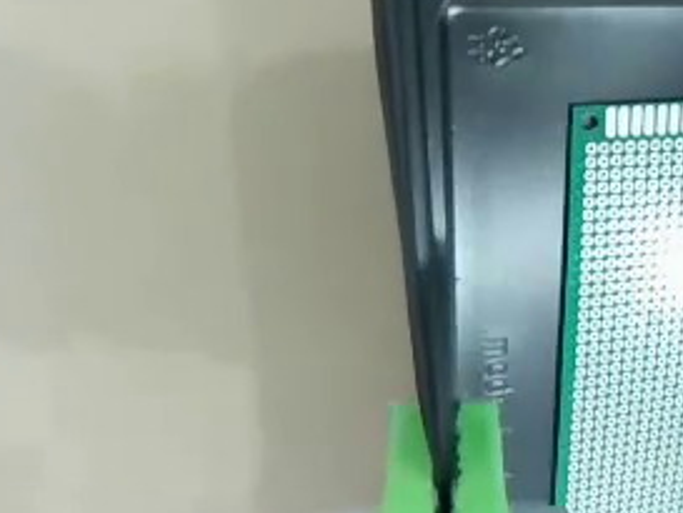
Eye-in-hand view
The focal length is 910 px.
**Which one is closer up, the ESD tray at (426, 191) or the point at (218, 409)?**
The ESD tray at (426, 191) is nearer.

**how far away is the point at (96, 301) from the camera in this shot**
It's 0.174 m away.

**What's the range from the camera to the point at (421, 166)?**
That's 0.118 m.

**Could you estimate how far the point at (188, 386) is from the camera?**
0.182 m from the camera.

